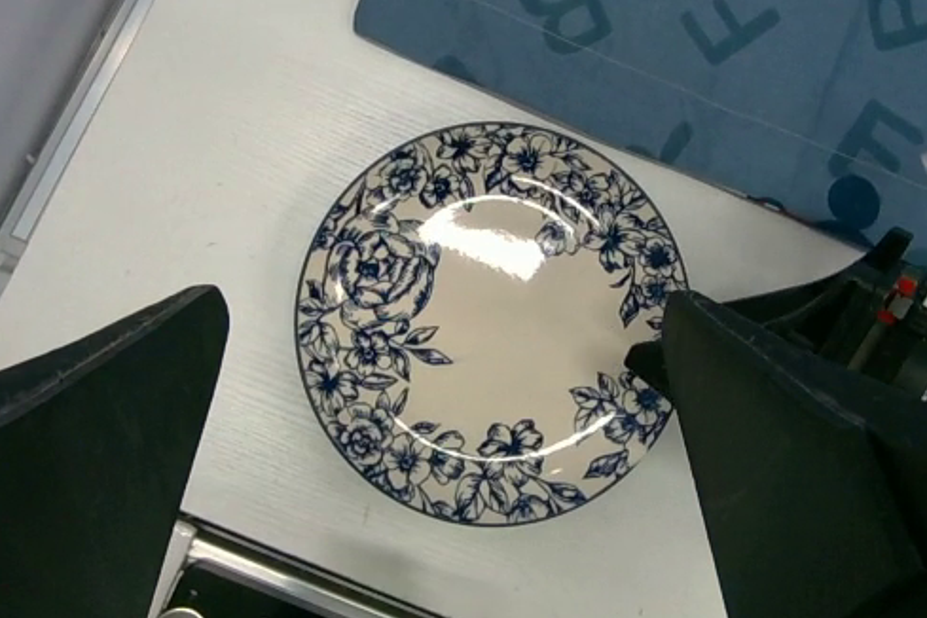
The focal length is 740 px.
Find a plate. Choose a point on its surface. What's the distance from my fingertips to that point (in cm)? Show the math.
Where the fingertips would meet: at (445, 300), depth ≈ 14.9 cm
Plate: at (486, 272), depth ≈ 42.1 cm
Forward = object depth − fingertip depth = 42.1 − 14.9 = 27.2 cm
Right of the fingertips ≈ 1.3 cm
Down from the fingertips ≈ 1.5 cm
Distance = √(forward² + right² + down²) = √(27.2² + 1.3² + 1.5²) = 27.3 cm
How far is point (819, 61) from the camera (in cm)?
45.4
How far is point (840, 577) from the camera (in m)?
0.079
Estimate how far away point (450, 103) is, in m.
0.429
